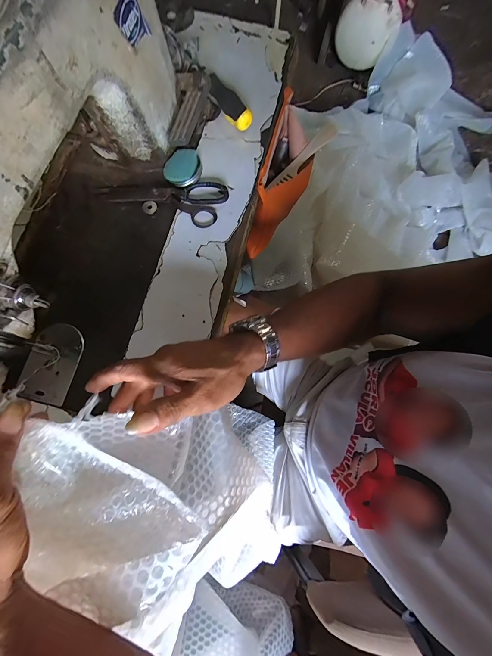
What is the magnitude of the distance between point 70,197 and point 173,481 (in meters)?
0.412

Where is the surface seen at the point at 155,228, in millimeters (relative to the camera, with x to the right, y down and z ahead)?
(-130, -142, 399)

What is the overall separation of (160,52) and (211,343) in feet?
1.170

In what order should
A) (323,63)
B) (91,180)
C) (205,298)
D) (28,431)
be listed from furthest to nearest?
1. (323,63)
2. (91,180)
3. (205,298)
4. (28,431)

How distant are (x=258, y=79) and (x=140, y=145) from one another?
0.824 feet

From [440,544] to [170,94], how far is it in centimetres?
56.3

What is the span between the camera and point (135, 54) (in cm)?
29.5

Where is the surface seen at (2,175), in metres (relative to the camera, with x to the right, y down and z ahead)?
(-0.175, -0.109, 0.198)

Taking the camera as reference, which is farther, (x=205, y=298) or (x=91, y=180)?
(x=91, y=180)

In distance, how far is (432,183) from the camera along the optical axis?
3.758 ft

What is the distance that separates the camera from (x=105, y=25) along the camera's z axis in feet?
0.824

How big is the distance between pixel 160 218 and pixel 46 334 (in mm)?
217

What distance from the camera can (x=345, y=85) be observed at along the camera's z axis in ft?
4.443

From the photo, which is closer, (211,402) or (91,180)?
(211,402)

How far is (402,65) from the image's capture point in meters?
1.252

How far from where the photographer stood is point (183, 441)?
0.943ft

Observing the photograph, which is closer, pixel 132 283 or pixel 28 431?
pixel 28 431

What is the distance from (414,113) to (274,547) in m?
1.669

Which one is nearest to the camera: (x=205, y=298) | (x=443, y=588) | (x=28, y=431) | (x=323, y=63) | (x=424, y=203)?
(x=443, y=588)

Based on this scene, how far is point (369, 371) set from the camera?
398 mm

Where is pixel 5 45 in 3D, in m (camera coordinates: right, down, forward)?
(-0.159, -0.187, 0.184)

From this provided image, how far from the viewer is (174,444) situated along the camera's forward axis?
286mm

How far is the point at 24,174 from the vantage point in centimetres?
21.4
